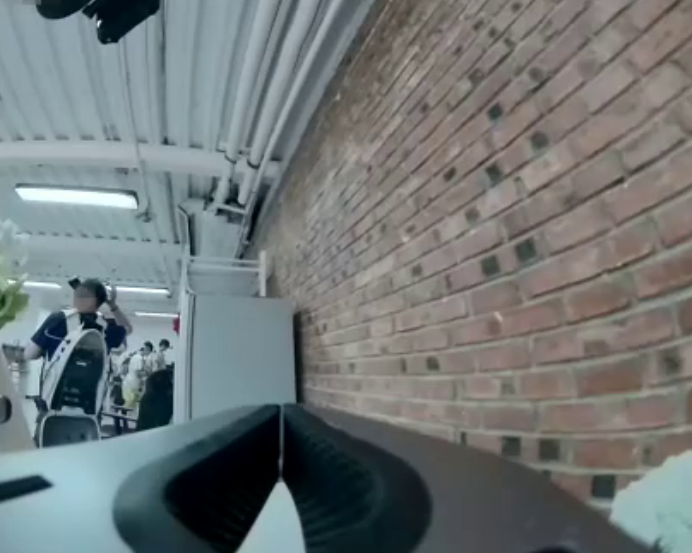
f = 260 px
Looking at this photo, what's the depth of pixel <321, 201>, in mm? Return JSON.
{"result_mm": 1221}
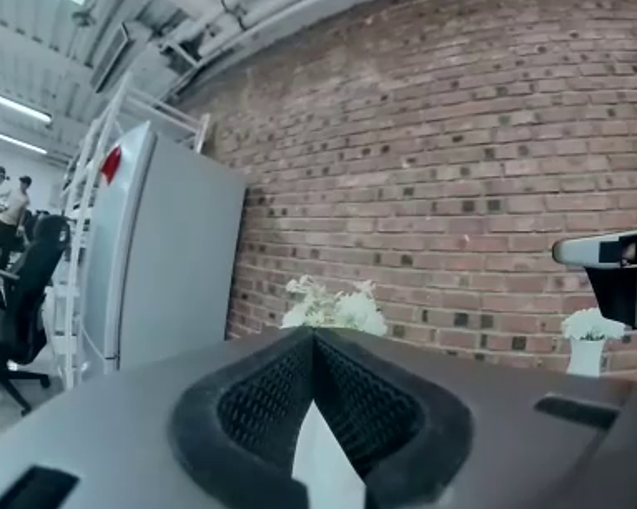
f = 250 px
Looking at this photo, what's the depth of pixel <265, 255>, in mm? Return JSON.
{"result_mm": 1130}
